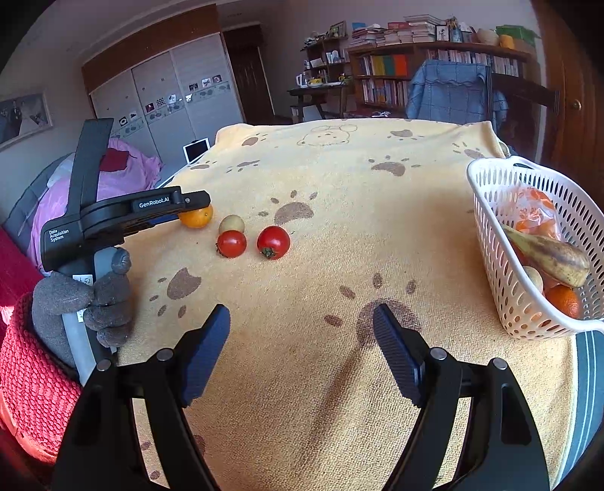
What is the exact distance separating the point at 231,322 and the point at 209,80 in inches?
152.78

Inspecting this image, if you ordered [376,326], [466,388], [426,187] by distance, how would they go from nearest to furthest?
[466,388] < [376,326] < [426,187]

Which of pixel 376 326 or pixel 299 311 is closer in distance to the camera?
pixel 376 326

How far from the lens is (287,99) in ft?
12.637

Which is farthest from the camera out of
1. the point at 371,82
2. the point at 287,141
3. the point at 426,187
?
the point at 371,82

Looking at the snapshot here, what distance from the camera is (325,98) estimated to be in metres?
2.729

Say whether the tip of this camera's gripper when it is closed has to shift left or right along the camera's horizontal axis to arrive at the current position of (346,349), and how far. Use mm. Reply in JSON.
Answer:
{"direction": "right", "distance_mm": 29}

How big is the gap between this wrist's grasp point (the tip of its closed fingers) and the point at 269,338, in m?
0.043

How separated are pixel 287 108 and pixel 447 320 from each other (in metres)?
4.820

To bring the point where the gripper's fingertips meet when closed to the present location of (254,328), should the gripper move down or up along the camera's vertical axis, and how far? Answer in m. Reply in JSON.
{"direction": "down", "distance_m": 0.023}

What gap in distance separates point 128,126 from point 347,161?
12.949 feet

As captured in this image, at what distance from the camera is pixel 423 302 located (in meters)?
0.147

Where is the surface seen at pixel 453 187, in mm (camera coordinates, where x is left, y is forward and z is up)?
(-184, 226, 72)

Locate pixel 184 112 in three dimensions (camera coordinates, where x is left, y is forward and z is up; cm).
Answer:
(179.0, 284.4, 210.4)

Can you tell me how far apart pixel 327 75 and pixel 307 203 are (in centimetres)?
265.6

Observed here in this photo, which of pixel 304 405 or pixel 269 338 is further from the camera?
pixel 269 338

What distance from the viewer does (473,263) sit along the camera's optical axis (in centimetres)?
15.6

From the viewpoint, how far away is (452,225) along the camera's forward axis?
0.190 metres

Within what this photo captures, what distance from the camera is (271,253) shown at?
19.7cm

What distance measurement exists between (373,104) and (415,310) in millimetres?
2112

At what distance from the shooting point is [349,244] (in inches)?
8.04

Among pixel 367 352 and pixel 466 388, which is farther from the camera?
pixel 367 352

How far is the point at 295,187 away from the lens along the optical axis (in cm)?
29.0

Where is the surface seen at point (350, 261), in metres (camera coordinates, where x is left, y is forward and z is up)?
(-0.042, 0.190, -0.012)

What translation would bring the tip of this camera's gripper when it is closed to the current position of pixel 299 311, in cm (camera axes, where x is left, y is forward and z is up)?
(0.1, 3.7, -1.0)

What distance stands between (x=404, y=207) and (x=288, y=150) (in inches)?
9.90

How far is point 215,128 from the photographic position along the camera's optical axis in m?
3.189
